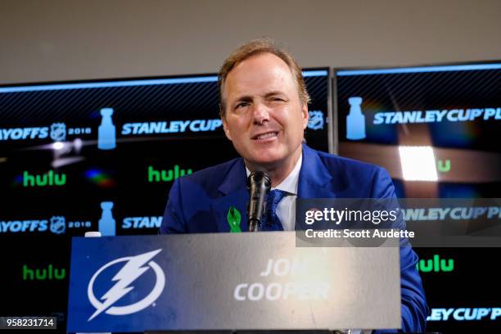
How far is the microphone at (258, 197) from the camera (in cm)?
153.3
